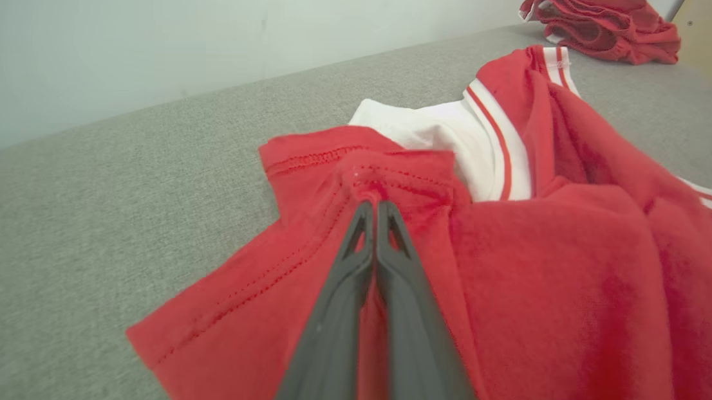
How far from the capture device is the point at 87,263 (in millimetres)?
140

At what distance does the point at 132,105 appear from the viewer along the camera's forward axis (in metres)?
0.395

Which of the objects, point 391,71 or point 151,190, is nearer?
point 151,190

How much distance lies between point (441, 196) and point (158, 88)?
0.411 meters

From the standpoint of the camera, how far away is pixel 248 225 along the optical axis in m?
0.157

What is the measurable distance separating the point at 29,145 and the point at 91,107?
22.2cm

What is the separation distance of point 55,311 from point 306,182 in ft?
0.382

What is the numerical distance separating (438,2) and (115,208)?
0.549m

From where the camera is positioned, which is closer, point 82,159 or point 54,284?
point 54,284

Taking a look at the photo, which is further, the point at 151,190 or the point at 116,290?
the point at 151,190

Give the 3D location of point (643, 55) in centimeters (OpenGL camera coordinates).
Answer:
(32.9, 16.7, -33.0)

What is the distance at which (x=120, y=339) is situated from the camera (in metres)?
0.120

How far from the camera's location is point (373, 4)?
1.515ft

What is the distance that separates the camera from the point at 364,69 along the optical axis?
0.291 meters

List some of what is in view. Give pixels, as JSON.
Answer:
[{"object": "garment", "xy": [537, 267]}]

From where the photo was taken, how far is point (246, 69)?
17.13 inches

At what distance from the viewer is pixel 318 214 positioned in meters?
0.142

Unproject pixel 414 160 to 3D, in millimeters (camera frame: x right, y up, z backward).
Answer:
(28, 19, -147)
